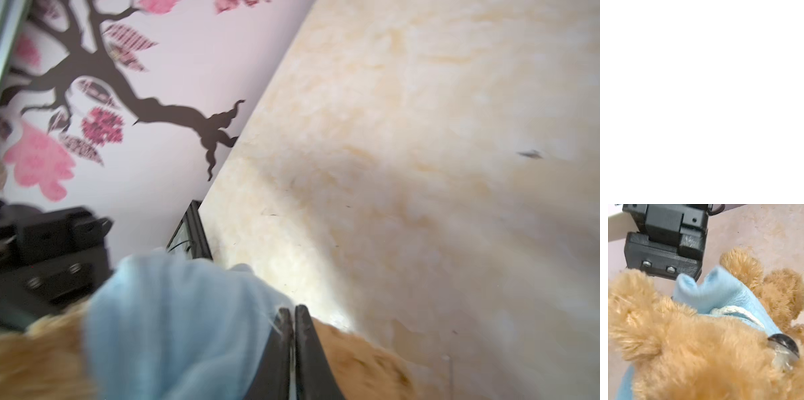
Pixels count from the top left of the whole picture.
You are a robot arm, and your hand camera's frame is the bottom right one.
Query: how far is it the spot at (665, 256) to the spot at (640, 286)
Answer in cm. Number only.
Result: 9.6
Query: Report the depth value at the spot at (640, 286). Answer in cm. Number only.
Result: 10.5
Query: Determine whether the spot at (620, 278) is positioned farther from the camera than the spot at (665, 256).
Result: No.
Query: what's the real distance the spot at (702, 215) to the spot at (636, 249)
Answer in cm. Number only.
Result: 6.0
